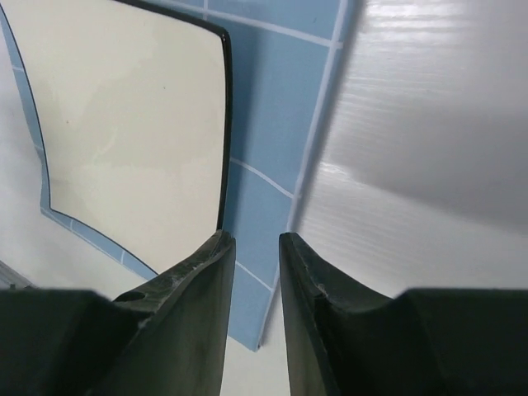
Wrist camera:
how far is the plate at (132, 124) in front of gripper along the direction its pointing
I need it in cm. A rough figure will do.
Estimated 11 centimetres.
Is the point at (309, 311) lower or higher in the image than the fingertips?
The point at (309, 311) is lower in the image.
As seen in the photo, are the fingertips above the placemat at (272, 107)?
No.
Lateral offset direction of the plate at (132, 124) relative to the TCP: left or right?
For the plate at (132, 124), it's left.
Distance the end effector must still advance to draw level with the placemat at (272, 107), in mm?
71 millimetres in the pointing direction.
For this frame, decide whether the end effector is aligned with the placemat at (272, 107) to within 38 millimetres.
Yes
